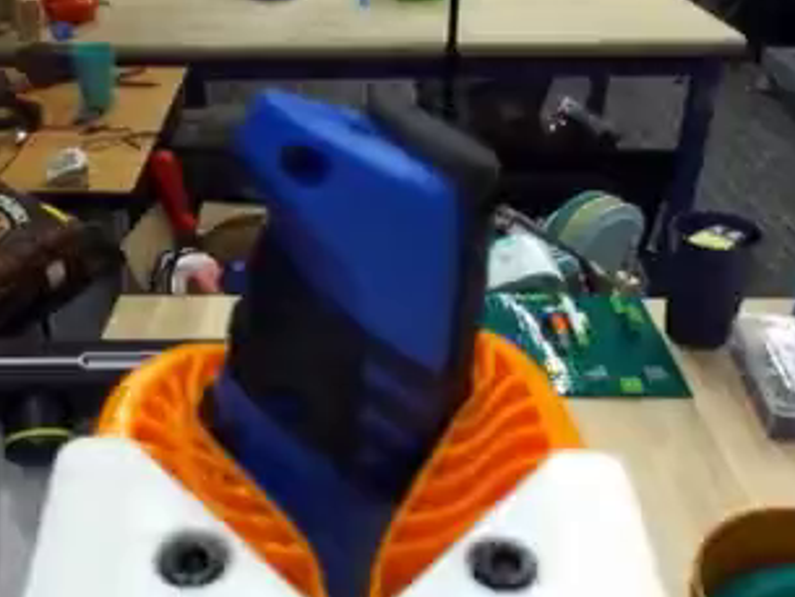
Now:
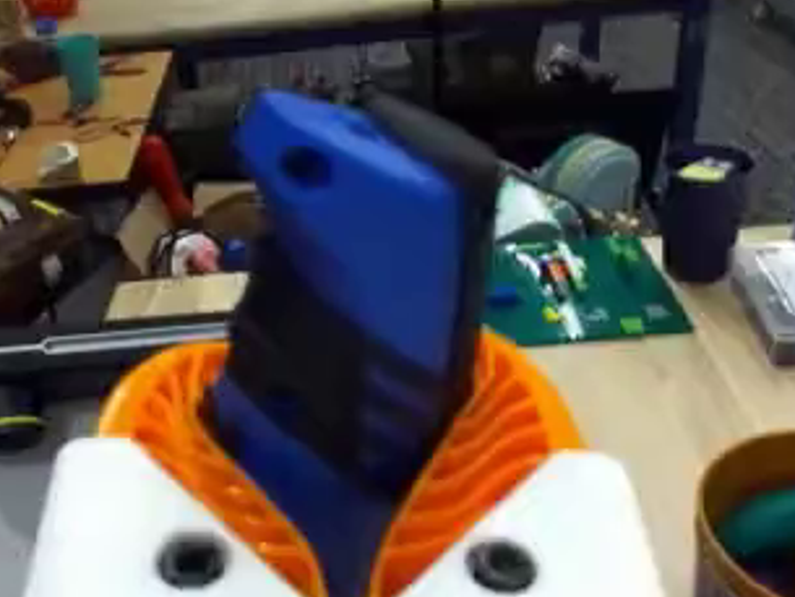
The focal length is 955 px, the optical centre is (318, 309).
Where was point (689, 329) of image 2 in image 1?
[687, 395]
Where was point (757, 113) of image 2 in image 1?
[755, 183]
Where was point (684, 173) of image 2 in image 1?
[694, 239]
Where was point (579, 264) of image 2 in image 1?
[582, 319]
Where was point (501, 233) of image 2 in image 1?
[505, 281]
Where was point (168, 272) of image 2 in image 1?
[168, 289]
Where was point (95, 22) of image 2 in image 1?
[112, 32]
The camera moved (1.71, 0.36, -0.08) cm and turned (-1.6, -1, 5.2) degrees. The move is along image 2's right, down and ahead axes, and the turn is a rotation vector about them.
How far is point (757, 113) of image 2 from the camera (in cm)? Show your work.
Match in image 1: (755, 183)
Lens distortion: small
Without the rotation = (755, 183) rotated by (1.6, 1, -5.2) degrees = (763, 114)
Disparity in x = 763 - 757 = 6 px, too small to triangulate
Depth ≈ 333.4 cm
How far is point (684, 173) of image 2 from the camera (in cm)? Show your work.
Match in image 1: (694, 239)
Lens distortion: small
Without the rotation = (694, 239) rotated by (1.6, 1, -5.2) degrees = (705, 177)
Disparity in x = 705 - 684 = 21 px
Pixels from centre = 705 - 318 = 387 px
Depth = (focal length * move right - pixels from centre * move ahead) / disparity = (955 * 1.71 - 387 * (-0.08)) / 21 = (1633.05 - (-30.96)) / 21 = 1664.01 / 21 = 79.2 cm
